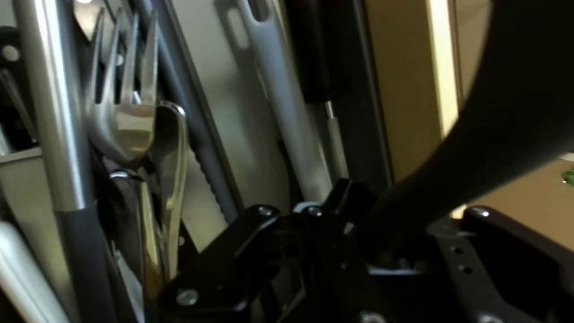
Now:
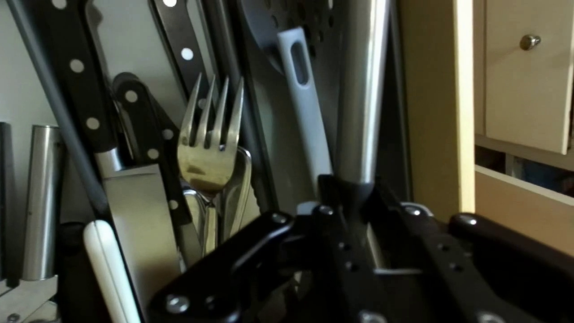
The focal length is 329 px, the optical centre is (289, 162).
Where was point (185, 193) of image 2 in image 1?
[113, 176]
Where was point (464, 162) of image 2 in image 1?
[444, 98]
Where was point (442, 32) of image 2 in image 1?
out of view
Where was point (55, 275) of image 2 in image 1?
out of view
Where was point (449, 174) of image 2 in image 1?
[427, 116]
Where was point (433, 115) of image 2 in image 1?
[402, 47]
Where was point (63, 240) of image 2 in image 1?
out of view
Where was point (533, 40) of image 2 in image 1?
out of view
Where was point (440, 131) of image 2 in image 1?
[412, 64]
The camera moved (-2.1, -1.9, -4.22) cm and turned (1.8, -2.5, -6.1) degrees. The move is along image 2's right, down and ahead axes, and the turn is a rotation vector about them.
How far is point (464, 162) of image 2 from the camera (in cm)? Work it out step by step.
Same point in image 1: (444, 98)
Lens distortion: small
With the camera's turn undone = (444, 98) rotated by (-1.8, 2.5, 6.1) degrees = (467, 125)
Parallax in y = 125 - 162 = -37 px
Pixels from centre = 125 - 162 = -37 px
Depth = (focal length × move down - pixels from centre × move ahead) / parallax = (329 × (-1.9) - (-37) × (-4.22)) / (-37) = (-625.1 - 156.14) / (-37) = -781.24 / (-37) = 21.1 cm
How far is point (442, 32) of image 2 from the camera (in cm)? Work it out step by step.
Same point in image 1: out of view, so can't triangulate
Depth by eye ≈ 19.5 cm
